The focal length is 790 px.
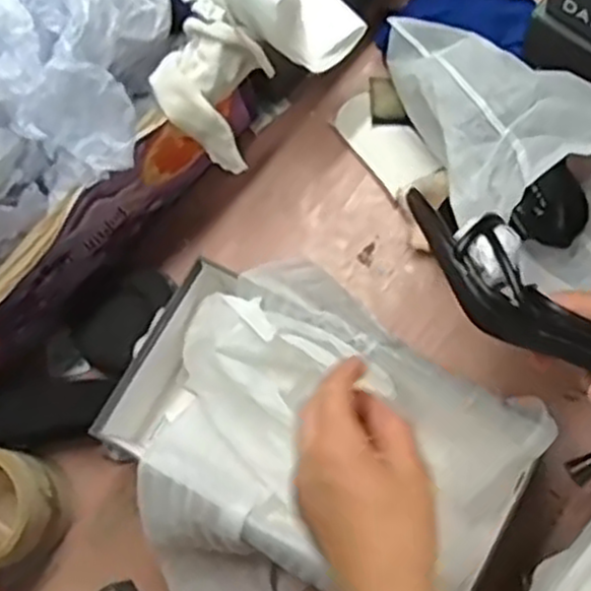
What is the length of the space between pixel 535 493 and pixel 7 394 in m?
0.443

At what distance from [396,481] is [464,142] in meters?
0.287

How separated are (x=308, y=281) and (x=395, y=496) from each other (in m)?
0.254

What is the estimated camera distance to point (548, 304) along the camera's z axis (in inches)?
17.19

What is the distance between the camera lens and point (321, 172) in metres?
0.709

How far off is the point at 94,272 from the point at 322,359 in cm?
22.4

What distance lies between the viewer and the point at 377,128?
2.299ft

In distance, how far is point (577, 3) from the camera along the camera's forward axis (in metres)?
0.581

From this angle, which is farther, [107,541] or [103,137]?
[107,541]

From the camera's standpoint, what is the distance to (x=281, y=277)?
606 mm

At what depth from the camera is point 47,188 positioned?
0.613 metres

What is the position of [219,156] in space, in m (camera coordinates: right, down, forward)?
(-0.056, -0.105, 0.611)

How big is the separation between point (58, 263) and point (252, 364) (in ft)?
0.541

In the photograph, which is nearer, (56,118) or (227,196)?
(56,118)

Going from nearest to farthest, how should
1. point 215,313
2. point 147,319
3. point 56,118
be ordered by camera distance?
point 56,118, point 215,313, point 147,319

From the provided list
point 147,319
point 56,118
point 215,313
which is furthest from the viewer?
point 147,319

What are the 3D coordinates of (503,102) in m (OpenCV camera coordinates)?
(0.152, -0.142, 0.564)

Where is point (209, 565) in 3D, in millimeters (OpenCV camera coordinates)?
(-64, 206, 609)

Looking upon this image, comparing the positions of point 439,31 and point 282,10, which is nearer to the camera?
point 282,10

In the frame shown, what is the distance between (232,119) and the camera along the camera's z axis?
0.681 meters

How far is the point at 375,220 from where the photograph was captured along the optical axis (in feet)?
2.259

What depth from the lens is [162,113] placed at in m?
0.580

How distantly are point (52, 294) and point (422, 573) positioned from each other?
0.399 meters
